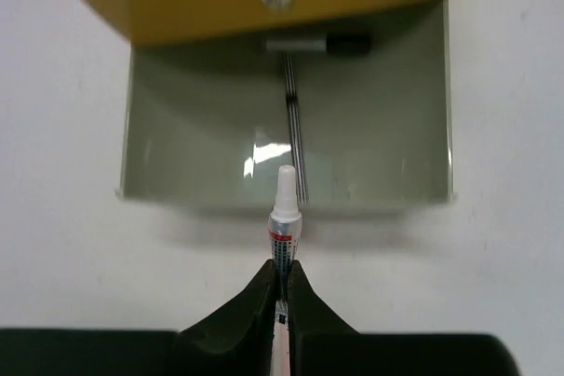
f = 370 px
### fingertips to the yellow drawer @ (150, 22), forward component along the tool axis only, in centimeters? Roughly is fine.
16 cm

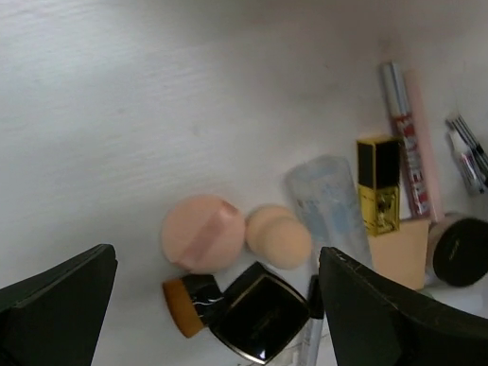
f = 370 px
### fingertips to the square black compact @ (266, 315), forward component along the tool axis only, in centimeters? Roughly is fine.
4 cm

